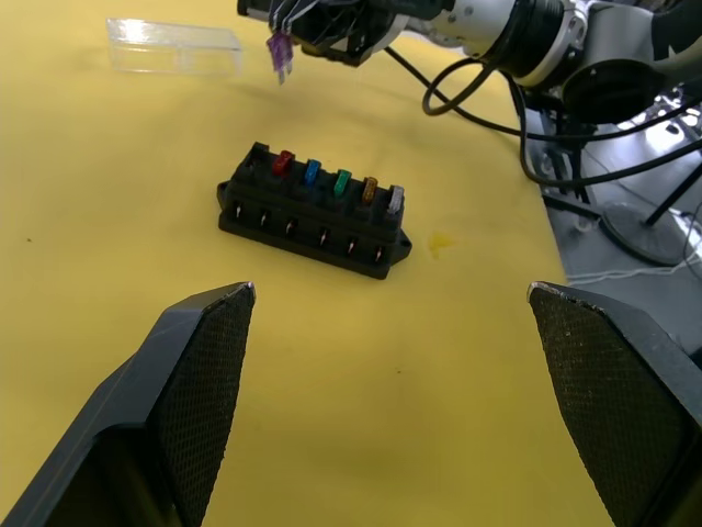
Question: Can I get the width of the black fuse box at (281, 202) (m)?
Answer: 0.05 m

